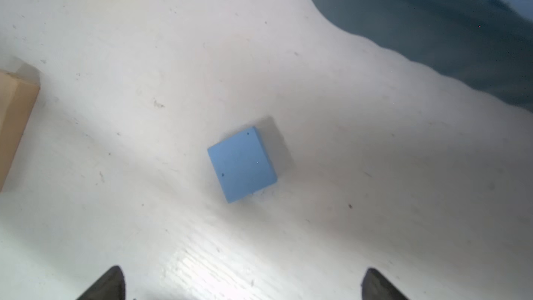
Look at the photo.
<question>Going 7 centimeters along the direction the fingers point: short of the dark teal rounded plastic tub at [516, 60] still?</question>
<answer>Nope</answer>
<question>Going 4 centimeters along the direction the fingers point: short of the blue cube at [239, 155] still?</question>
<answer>Yep</answer>
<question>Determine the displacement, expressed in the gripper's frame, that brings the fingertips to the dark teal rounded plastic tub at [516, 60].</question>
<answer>Shift 97 millimeters to the right, 71 millimeters up and 31 millimeters forward.</answer>
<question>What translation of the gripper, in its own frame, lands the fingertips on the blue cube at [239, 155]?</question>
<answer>Using the gripper's own axes, the move from the fingertips to the blue cube at [239, 155] is 3 millimeters to the left, 22 millimeters up and 51 millimeters forward.</answer>
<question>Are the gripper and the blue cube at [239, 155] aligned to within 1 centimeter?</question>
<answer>Nope</answer>
